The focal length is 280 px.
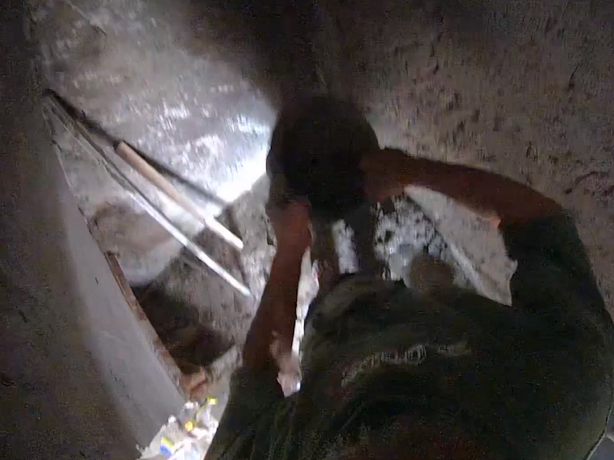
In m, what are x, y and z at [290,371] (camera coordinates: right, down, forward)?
(-0.024, 0.240, 0.422)

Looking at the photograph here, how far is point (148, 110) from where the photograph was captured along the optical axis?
0.711m

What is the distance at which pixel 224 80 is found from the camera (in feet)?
2.760

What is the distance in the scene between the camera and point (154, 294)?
1.701 metres

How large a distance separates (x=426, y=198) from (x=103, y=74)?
136.1 cm

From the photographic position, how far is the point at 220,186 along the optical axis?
139.8 centimetres

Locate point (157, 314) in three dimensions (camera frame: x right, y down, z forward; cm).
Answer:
(-107.3, 61.0, 169.9)

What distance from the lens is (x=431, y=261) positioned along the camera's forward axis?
4.592 feet

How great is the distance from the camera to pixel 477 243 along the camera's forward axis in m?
1.018

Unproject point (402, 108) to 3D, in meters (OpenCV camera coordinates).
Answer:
(0.308, -0.381, 0.769)

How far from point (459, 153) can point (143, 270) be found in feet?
5.536

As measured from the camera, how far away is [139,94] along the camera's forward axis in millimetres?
639

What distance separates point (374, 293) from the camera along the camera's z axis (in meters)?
0.529

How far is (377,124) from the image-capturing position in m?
1.040
